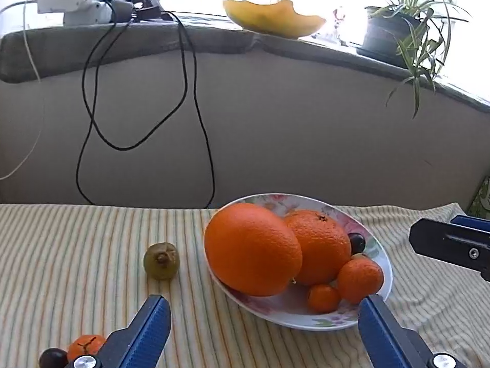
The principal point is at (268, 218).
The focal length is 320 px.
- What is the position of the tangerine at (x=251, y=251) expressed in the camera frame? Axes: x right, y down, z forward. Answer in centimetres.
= (-0.9, 2.3, 20.8)
